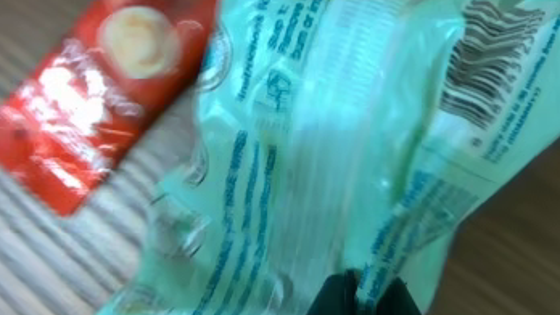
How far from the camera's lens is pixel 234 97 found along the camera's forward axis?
0.108m

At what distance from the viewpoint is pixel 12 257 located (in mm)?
163

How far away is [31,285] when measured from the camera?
0.526 feet

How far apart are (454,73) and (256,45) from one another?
38 mm

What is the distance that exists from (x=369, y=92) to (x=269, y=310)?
0.169 feet

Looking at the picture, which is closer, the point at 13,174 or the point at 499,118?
the point at 499,118

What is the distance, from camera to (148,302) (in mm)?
128

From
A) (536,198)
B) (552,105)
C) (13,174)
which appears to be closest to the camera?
(552,105)

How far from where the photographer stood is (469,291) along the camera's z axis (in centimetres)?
11.6

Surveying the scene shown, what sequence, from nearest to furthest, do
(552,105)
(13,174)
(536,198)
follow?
(552,105) < (536,198) < (13,174)

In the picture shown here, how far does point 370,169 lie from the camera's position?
0.096 m

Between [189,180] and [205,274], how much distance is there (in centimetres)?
2.1

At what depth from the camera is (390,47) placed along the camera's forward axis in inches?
3.54

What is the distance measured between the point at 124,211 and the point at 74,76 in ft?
0.122

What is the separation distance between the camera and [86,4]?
0.149m

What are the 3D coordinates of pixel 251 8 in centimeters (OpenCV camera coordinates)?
(-0.5, -2.9, 10.1)

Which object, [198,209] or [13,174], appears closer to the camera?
[198,209]

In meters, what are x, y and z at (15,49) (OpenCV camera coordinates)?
(-0.074, -0.031, 0.159)

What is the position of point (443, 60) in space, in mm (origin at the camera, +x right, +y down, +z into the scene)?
(29, -17, 87)

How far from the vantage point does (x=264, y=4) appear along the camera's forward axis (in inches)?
3.91

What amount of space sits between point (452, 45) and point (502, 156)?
22mm

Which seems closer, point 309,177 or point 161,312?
point 309,177
